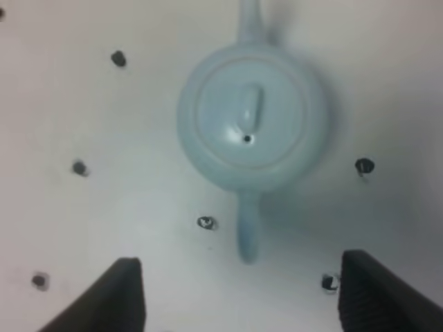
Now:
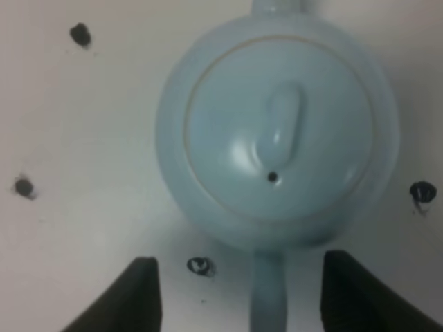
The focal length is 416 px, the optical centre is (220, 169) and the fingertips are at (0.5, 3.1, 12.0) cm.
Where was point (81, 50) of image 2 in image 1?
[119, 69]
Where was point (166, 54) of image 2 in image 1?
[179, 71]
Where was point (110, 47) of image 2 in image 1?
[140, 67]
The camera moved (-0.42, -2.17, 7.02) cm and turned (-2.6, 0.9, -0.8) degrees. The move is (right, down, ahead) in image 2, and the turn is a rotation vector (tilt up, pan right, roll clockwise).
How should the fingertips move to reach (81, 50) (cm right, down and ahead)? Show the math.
Match in image 1: (119, 69)
Lens distortion: small
With the camera's turn undone = (119, 69) rotated by (2.6, -0.9, 0.8) degrees = (112, 47)
Shift in x = 112 - 81 = 31 px
Pixels from centre = 112 - 220 = -108 px
Depth = (focal length * move right - pixels from centre * move ahead) / shift = (416 * (-0.42) - (-108) * 7.02) / 31 = (-174.72 - (-758.16)) / 31 = 583.44 / 31 = 18.8 cm
Right of the camera = (x - centre x) * depth / focal length = (81 - 220) * 18.8 / 416 = -6.3 cm
Down from the camera = (y - centre y) * depth / focal length = (50 - 169) * 18.8 / 416 = -5.4 cm
Offset = (right, down, depth) - fingertips = (-6.3, -5.4, 18.8) - (0.5, 3.1, 12.0) = (-6.8, -8.5, 6.8) cm
Between the fingers? no
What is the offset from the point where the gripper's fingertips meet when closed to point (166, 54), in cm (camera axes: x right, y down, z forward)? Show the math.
Match in image 1: (179, 71)
Lens distortion: small
With the camera's turn undone = (179, 71) rotated by (2.6, -0.9, 0.8) degrees = (173, 50)
Shift in x = 173 - 166 = 7 px, too small to triangulate
Depth by eye ≈ 18.3 cm
Right of the camera = (x - centre x) * depth / focal length = (166 - 220) * 18.3 / 416 = -2.4 cm
Down from the camera = (y - centre y) * depth / focal length = (54 - 169) * 18.3 / 416 = -5.1 cm
Offset = (right, down, depth) - fingertips = (-2.4, -5.1, 18.3) - (0.5, 3.1, 12.0) = (-2.9, -8.2, 6.3) cm
Between the fingers? no
